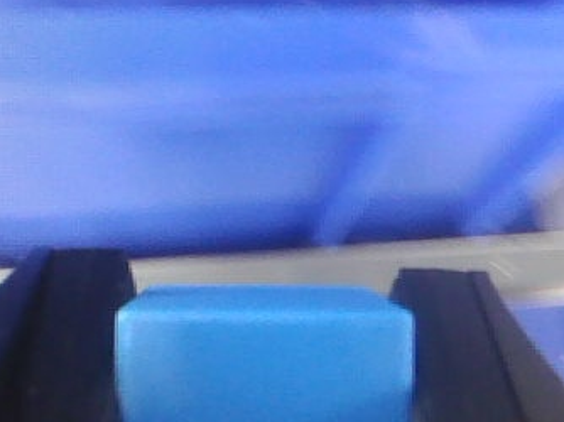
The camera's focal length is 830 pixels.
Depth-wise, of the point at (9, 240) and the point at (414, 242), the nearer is the point at (9, 240).
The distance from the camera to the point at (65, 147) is 23.7 centimeters.
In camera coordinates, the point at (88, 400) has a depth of 8.7 centimeters.
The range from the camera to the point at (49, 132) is 22.2 centimeters.
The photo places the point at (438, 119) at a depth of 26.1 centimeters.
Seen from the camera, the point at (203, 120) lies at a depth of 22.9 centimeters.
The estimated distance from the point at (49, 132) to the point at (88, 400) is 14.7 centimeters.
